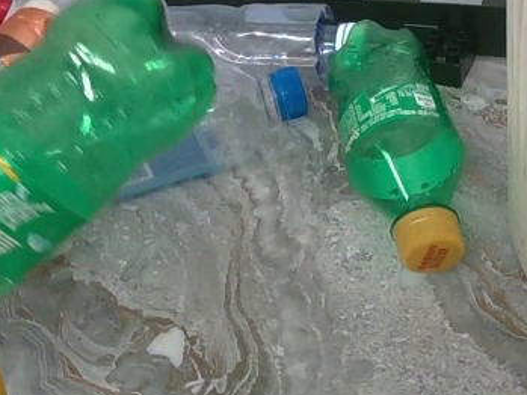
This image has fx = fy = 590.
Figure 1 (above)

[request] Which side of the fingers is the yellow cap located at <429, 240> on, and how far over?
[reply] 6.1 cm right.
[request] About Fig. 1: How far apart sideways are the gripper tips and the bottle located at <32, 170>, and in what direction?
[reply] 7.9 cm left.
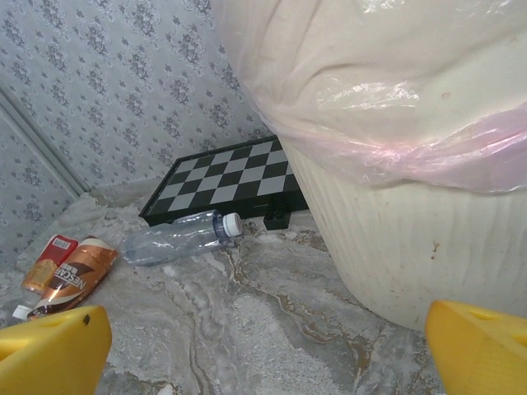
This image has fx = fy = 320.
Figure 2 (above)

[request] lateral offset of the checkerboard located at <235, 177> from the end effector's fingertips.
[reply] 4.8 cm left.
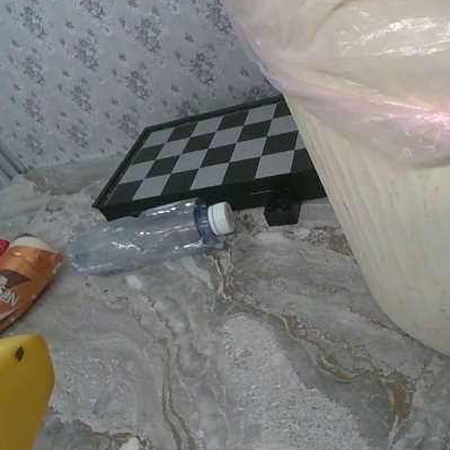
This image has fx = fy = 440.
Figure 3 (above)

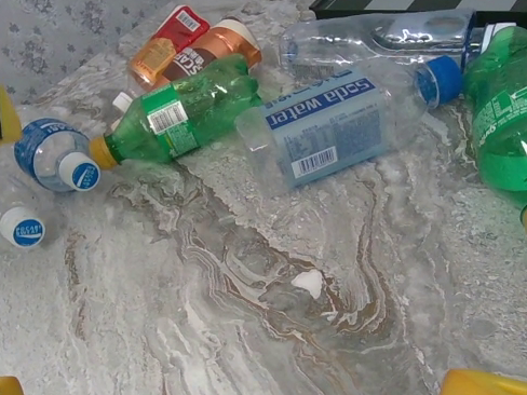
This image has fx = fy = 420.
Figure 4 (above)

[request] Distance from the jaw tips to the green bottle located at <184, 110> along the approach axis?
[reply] 29.8 cm.
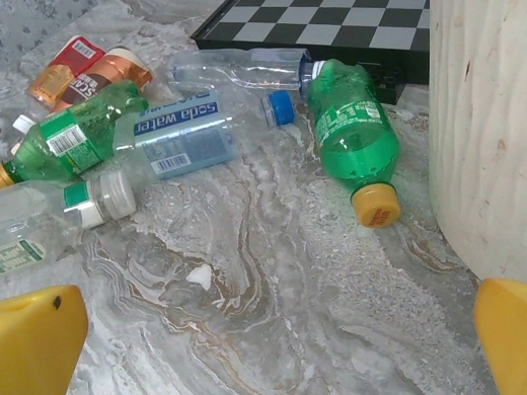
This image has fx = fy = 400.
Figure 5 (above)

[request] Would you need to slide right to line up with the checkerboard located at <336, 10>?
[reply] Yes.
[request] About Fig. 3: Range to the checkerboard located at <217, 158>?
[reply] 52.8 cm.
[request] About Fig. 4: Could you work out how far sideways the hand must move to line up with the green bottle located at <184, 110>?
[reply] 3.7 cm left.
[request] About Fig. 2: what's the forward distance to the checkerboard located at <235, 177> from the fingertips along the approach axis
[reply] 42.8 cm.
